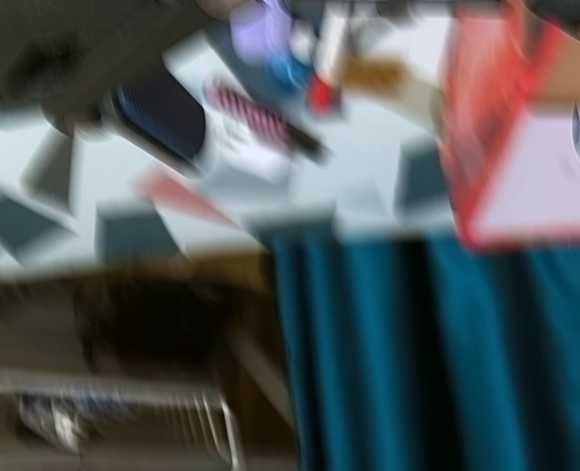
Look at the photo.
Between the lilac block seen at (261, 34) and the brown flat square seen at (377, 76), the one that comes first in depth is the lilac block.
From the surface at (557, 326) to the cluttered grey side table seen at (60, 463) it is 63.3 centimeters.
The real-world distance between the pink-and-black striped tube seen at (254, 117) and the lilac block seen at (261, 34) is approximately 9.9 centimeters.
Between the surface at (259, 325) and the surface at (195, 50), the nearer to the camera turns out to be the surface at (195, 50).
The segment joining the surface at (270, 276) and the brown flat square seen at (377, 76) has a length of 70.7 centimeters.
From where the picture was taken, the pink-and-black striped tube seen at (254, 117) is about 45.4 centimeters away.
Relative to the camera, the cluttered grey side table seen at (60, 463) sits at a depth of 62.2 centimeters.
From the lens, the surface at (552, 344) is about 61.0 centimeters away.
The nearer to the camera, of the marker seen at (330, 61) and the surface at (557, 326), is the marker seen at (330, 61).
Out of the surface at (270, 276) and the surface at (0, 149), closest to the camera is the surface at (0, 149).
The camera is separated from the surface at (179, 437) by 76.4 centimeters.
